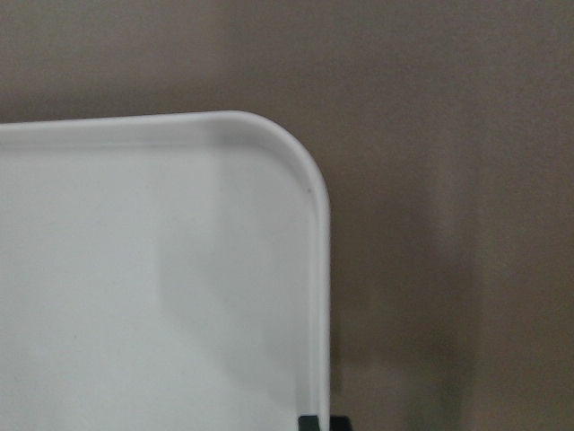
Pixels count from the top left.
Report the depth value at point (336, 355). In centimetres, please.
Approx. 17.7 cm.
Estimate how far from the lens point (381, 227) is. In centimetres, please.
Approx. 16.5 cm.
Which is closer to the camera if you compare point (193, 116) and point (467, 189)?
Point (467, 189).
